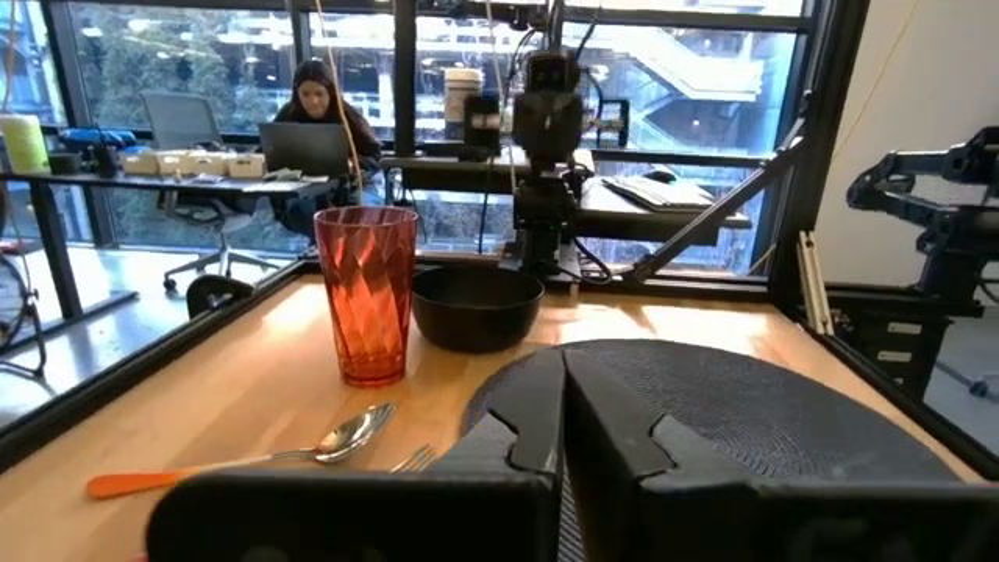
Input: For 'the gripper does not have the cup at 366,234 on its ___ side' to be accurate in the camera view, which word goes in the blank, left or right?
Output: right
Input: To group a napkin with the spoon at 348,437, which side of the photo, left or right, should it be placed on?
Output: left
